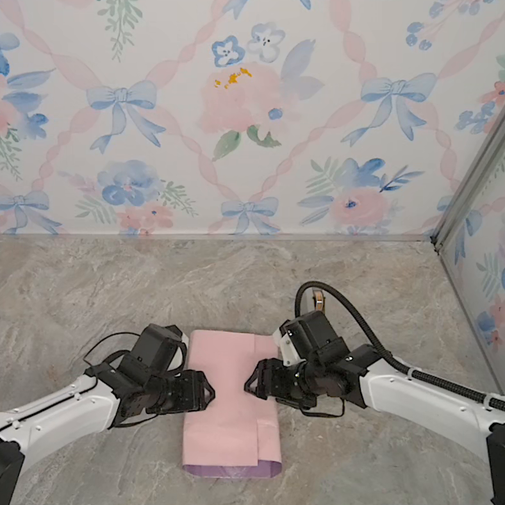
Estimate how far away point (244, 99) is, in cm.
100.3
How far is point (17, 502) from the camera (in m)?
0.830
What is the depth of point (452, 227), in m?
1.224
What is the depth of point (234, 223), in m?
1.265
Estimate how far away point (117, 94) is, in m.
0.990
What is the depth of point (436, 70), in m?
0.956
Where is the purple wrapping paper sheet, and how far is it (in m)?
(238, 434), 0.837 m
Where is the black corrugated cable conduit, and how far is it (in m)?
(407, 368), 0.591 m
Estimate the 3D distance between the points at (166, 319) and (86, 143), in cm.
43.6
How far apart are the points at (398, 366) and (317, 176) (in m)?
0.663
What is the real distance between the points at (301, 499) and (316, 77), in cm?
80.8
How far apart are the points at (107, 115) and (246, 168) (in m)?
0.338
